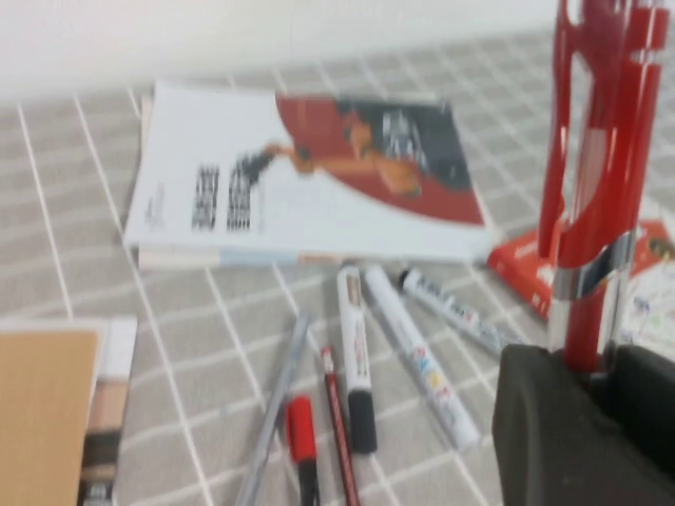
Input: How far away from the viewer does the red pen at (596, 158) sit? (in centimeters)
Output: 10.0 centimeters
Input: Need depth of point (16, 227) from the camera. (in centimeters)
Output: 48.2 centimeters
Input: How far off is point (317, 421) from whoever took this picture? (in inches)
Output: 15.7 inches
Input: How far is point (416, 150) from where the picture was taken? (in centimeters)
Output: 59.8 centimeters
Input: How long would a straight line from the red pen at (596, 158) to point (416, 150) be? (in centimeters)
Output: 50.7 centimeters
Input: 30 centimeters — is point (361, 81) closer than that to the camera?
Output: No
